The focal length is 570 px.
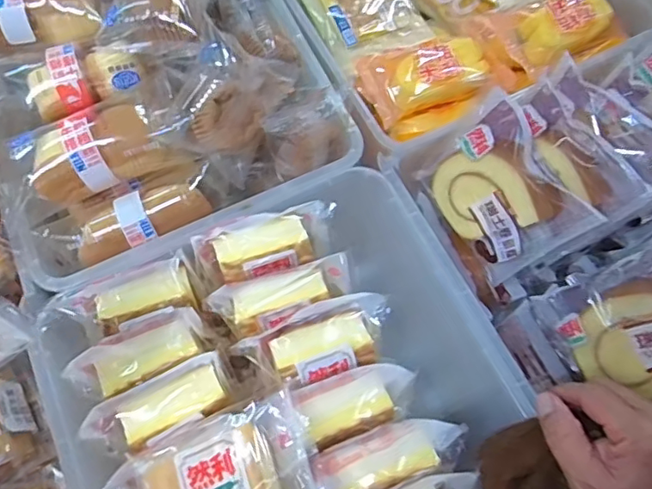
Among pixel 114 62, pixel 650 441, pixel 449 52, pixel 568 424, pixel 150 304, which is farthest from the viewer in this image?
pixel 449 52

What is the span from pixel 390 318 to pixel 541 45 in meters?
0.272

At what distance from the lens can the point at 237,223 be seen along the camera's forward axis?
0.440m

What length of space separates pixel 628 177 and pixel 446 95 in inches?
6.75

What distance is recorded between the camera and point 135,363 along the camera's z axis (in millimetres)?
404

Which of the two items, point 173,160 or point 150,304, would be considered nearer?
point 150,304

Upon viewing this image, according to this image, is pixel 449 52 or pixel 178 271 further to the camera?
pixel 449 52

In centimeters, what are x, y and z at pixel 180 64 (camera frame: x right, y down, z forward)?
(-11.7, -14.5, 46.0)

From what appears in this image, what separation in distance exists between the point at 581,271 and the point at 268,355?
25.0cm

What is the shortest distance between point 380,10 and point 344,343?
325 millimetres

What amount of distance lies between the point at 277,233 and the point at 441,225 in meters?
0.138

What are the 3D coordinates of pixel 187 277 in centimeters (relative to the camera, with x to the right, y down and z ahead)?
(-10.8, 2.6, 44.6)

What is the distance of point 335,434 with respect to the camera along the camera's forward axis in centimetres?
37.8

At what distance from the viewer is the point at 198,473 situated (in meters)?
0.342

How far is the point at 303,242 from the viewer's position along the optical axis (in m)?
0.437

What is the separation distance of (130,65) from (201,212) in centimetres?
13.4

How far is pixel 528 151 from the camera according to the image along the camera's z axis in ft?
1.349

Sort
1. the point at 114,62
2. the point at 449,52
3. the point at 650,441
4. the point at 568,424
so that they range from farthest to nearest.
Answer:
the point at 449,52, the point at 114,62, the point at 568,424, the point at 650,441

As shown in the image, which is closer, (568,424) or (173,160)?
(568,424)

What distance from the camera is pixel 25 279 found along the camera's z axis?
0.438 m

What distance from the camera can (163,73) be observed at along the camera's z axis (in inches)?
18.52

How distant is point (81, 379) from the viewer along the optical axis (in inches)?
15.35

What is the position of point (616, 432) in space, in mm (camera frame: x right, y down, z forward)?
(155, 100, 305)
